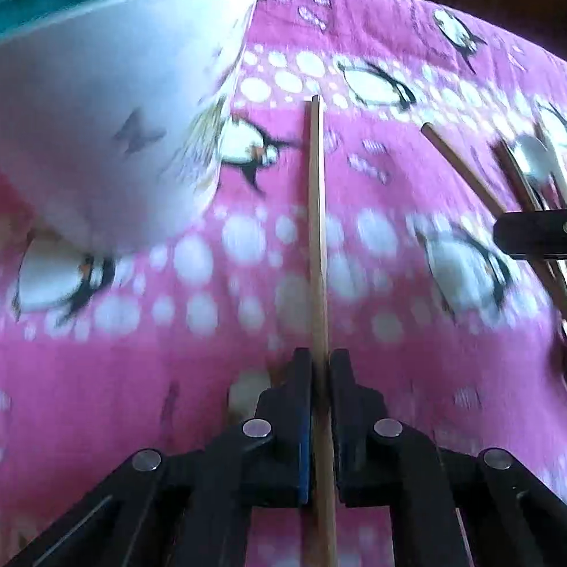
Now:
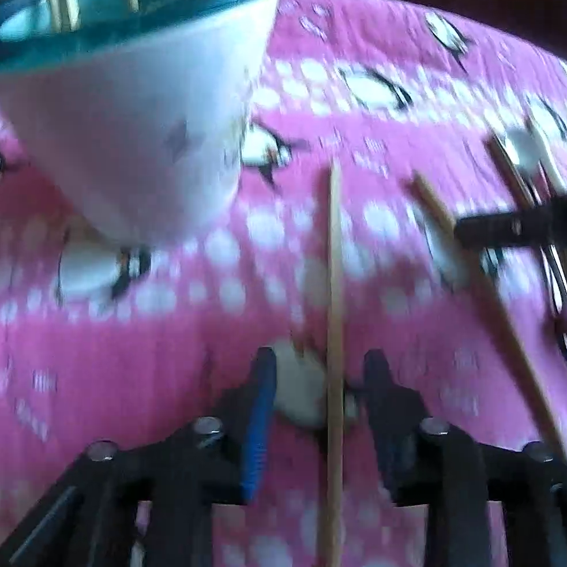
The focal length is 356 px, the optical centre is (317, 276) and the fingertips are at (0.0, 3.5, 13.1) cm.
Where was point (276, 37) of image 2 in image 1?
[270, 25]
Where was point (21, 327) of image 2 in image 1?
out of view
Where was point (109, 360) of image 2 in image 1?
[66, 381]
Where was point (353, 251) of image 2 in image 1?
[343, 266]
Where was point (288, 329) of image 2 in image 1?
[264, 354]
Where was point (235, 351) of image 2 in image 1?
[202, 378]
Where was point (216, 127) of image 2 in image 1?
[186, 111]
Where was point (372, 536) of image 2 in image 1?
out of view
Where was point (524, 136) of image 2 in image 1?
[534, 144]
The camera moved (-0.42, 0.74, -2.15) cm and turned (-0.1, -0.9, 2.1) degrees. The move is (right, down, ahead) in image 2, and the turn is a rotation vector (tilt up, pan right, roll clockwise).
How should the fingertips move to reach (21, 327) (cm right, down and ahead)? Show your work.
Match in image 1: out of view, so can't triangulate
Depth ~ 12.4 cm
Right of the camera ~ -14.1 cm
Down from the camera ~ 2.4 cm
From the fingertips = (right, down, depth) - fingertips = (-14.1, 2.4, 12.4) - (0.0, 3.5, 13.1) = (-14.1, -1.1, -0.7) cm
Between the fingers? no
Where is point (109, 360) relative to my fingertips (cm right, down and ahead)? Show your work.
Match in image 1: (66, 381)
Lens distortion: too large to triangulate
Depth ~ 12.9 cm
Right of the camera ~ -8.8 cm
Down from the camera ~ 3.6 cm
From the fingertips = (right, down, depth) - fingertips = (-8.8, 3.6, 12.9) - (0.0, 3.5, 13.1) = (-8.8, 0.1, -0.2) cm
Between the fingers? no
